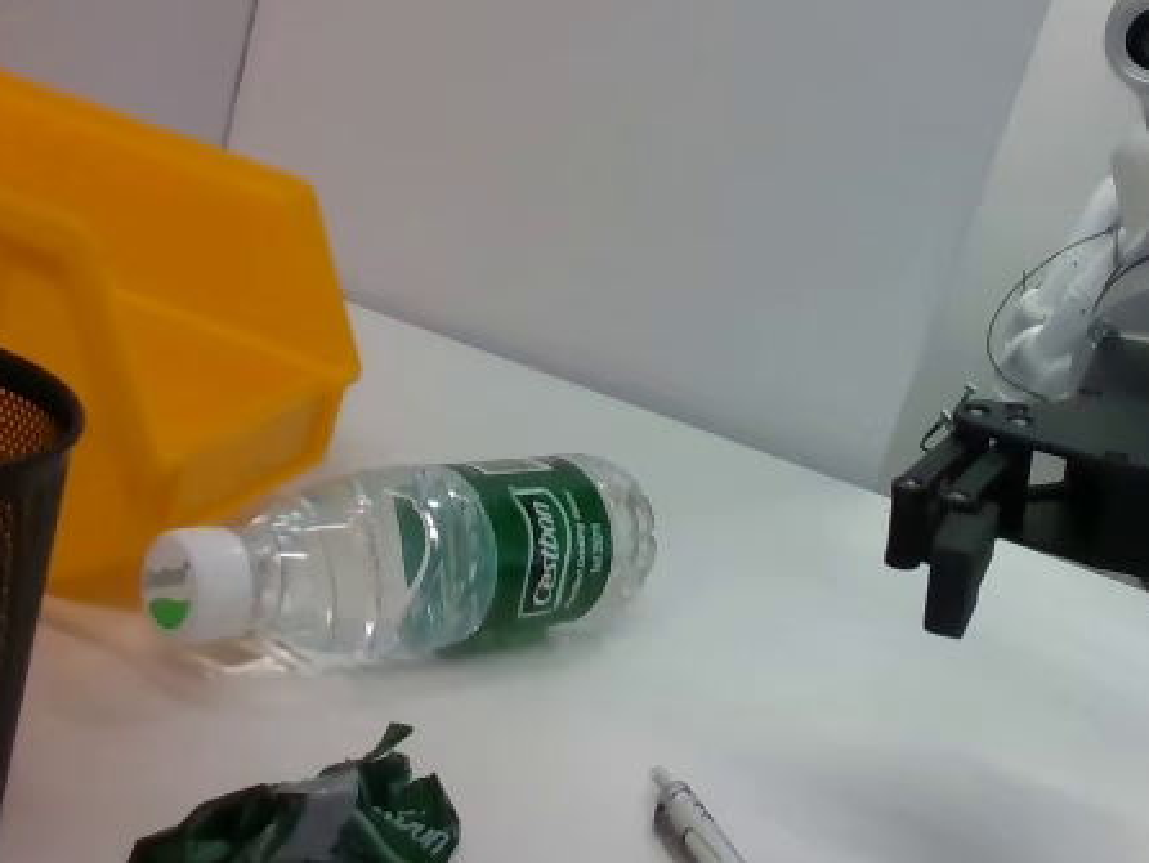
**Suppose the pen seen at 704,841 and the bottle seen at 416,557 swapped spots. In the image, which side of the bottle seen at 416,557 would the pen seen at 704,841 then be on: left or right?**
left

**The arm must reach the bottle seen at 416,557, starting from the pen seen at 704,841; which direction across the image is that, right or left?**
left

